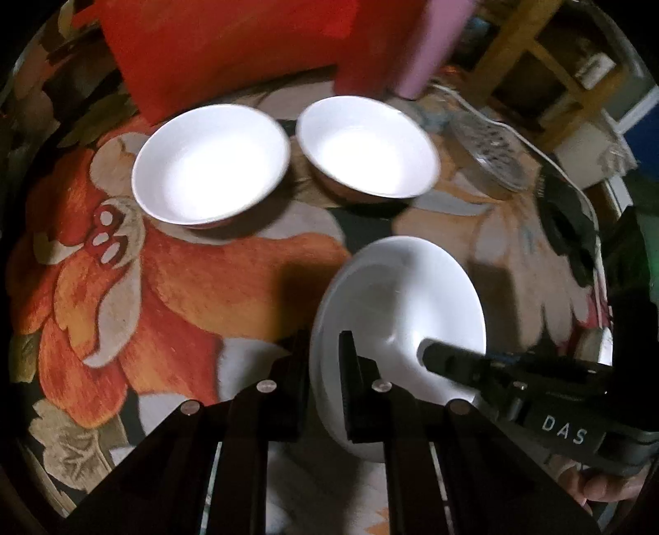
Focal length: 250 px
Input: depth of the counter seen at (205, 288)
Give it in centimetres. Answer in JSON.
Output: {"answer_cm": 16.3}
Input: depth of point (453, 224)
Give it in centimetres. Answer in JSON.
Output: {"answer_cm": 23.3}
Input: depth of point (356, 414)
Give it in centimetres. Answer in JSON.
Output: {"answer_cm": 7.2}
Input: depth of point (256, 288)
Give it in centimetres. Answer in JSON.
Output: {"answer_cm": 17.2}
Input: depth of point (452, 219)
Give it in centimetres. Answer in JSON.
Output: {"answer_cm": 23.4}
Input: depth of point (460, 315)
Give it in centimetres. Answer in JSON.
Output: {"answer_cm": 13.3}
